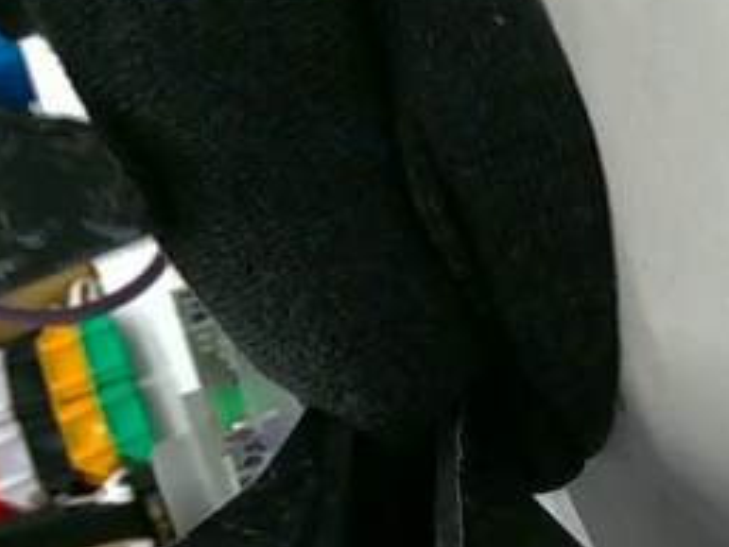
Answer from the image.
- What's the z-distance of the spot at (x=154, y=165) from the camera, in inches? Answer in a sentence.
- From the viewpoint of this photo, the spot at (x=154, y=165) is 4.7 inches away.
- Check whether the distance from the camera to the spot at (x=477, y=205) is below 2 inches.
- no
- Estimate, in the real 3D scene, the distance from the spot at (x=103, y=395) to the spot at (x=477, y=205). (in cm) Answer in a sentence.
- The segment joining the spot at (x=103, y=395) and the spot at (x=477, y=205) has a length of 245.7 centimeters.
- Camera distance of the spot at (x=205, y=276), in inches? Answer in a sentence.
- Seen from the camera, the spot at (x=205, y=276) lies at a depth of 4.9 inches.
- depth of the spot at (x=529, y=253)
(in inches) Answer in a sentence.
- The spot at (x=529, y=253) is at a depth of 4.7 inches.
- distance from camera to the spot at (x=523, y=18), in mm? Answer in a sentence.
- The distance between the lens and the spot at (x=523, y=18) is 112 millimeters.
